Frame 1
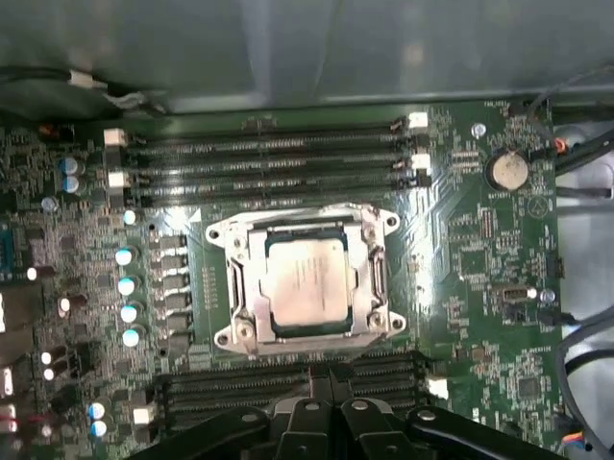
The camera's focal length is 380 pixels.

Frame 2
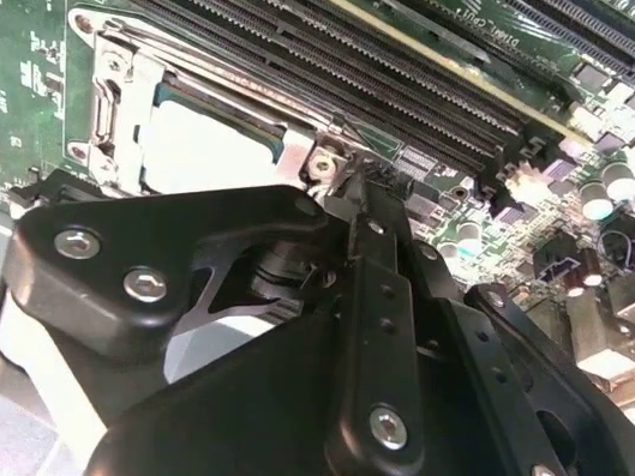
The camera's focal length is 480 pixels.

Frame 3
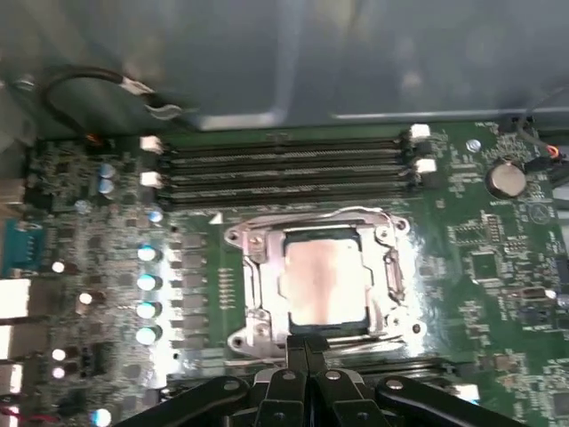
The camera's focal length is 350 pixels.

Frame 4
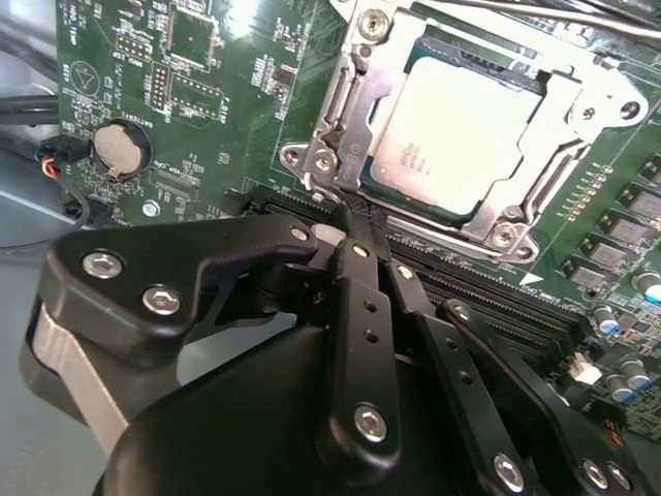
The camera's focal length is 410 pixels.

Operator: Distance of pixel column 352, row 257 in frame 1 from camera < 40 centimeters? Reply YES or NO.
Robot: YES
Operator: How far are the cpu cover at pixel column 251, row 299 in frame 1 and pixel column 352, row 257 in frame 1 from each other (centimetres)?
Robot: approximately 5.6 centimeters
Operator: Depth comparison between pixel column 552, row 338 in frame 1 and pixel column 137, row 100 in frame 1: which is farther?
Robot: pixel column 552, row 338 in frame 1
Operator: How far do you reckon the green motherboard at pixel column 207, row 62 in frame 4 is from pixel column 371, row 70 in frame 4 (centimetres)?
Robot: approximately 5.9 centimeters
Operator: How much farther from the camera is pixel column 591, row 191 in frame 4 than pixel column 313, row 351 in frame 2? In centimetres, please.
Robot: 5.8 centimeters
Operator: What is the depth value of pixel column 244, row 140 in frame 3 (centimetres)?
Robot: approximately 20.6 centimeters
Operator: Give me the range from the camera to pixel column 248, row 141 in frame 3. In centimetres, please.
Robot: approximately 20.5 centimeters
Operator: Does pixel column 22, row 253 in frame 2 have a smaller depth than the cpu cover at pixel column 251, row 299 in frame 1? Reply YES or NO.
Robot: YES
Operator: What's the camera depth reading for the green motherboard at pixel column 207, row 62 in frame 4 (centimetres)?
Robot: approximately 14.2 centimeters
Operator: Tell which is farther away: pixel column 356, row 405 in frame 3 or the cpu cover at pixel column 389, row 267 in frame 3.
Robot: the cpu cover at pixel column 389, row 267 in frame 3
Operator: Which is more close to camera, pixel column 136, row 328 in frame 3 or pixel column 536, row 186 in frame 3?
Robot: pixel column 136, row 328 in frame 3
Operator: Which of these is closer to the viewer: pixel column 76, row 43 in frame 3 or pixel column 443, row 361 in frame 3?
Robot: pixel column 76, row 43 in frame 3
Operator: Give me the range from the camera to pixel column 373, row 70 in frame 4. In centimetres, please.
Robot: approximately 12.6 centimeters
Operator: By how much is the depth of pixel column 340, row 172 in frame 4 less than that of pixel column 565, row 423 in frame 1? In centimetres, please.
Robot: 6.9 centimeters
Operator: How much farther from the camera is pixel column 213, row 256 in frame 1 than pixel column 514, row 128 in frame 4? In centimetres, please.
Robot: 7.3 centimeters
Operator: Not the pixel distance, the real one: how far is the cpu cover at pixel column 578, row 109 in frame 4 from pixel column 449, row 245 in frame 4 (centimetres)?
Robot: approximately 6.1 centimeters
